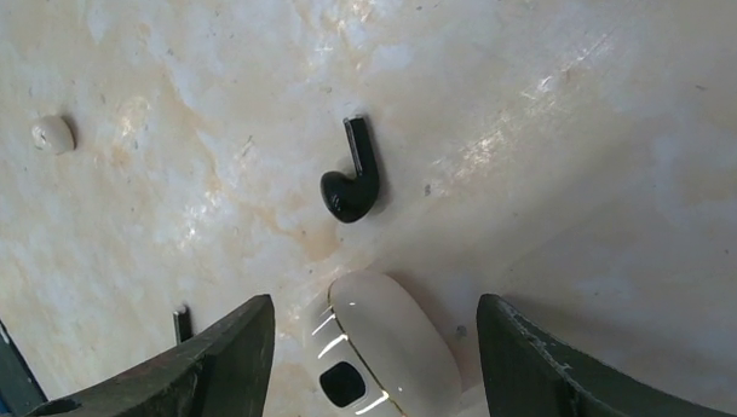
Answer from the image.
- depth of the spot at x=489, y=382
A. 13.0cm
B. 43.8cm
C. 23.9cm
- A
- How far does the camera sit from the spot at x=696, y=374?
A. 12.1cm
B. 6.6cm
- A
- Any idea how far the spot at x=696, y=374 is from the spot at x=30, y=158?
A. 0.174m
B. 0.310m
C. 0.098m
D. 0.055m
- B
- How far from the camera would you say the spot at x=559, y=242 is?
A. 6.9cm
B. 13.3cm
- B
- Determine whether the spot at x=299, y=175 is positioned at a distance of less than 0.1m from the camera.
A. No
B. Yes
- A
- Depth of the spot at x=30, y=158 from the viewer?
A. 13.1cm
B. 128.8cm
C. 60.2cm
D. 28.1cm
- D
